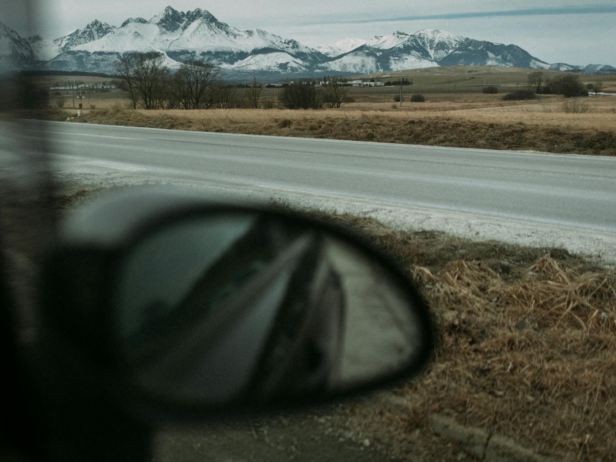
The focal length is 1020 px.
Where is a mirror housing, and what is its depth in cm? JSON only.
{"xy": [229, 306], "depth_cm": 60.4}
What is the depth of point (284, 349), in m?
0.606
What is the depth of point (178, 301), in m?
0.602
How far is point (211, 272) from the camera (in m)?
0.603
